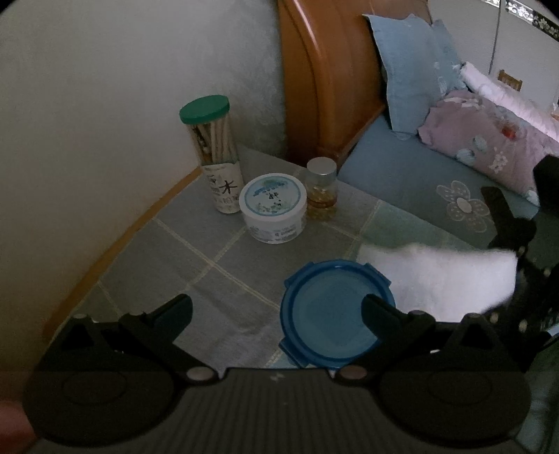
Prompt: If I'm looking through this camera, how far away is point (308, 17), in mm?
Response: 330 millimetres from the camera.

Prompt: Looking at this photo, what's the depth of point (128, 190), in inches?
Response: About 15 inches from the camera.

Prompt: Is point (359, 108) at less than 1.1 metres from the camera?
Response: Yes

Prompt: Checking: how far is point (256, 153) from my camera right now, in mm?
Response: Somewhere near 515 millimetres.

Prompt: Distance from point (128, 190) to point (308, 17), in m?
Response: I get 0.43 metres.

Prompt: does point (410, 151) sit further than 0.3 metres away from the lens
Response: Yes

